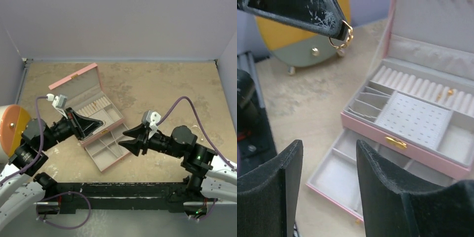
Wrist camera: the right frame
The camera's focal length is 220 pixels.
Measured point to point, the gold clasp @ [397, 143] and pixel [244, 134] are 33.9 centimeters apart.
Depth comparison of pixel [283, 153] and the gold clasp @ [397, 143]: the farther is the gold clasp @ [397, 143].
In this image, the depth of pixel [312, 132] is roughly 47.7 centimeters.
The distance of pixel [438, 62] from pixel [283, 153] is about 41.2 centimeters.
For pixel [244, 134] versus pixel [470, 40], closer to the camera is pixel [470, 40].
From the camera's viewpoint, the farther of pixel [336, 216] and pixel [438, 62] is pixel [438, 62].
